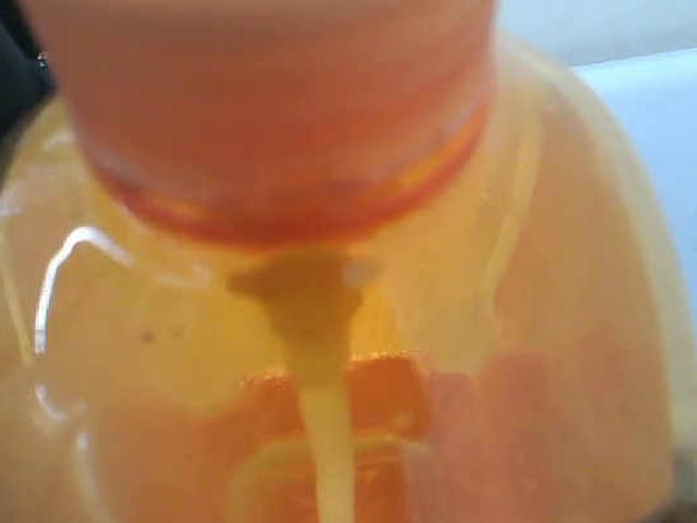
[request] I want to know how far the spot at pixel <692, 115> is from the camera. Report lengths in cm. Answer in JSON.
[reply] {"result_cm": 31.5}
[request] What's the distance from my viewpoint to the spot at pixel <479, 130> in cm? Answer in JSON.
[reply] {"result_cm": 33.4}
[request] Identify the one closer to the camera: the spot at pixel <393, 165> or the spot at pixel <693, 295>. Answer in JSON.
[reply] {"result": "spot at pixel <693, 295>"}
